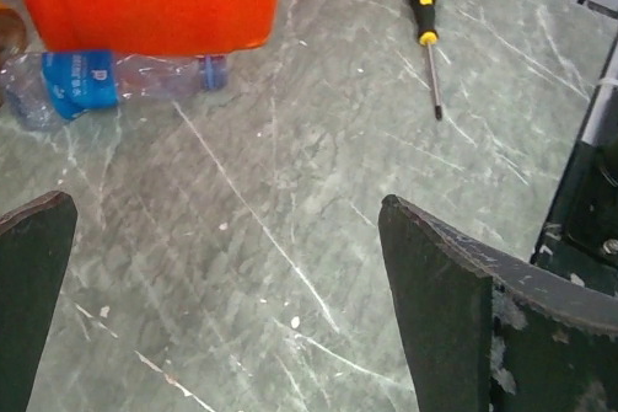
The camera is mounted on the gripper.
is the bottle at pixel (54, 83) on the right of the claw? No
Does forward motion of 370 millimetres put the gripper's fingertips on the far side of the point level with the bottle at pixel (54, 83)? Yes
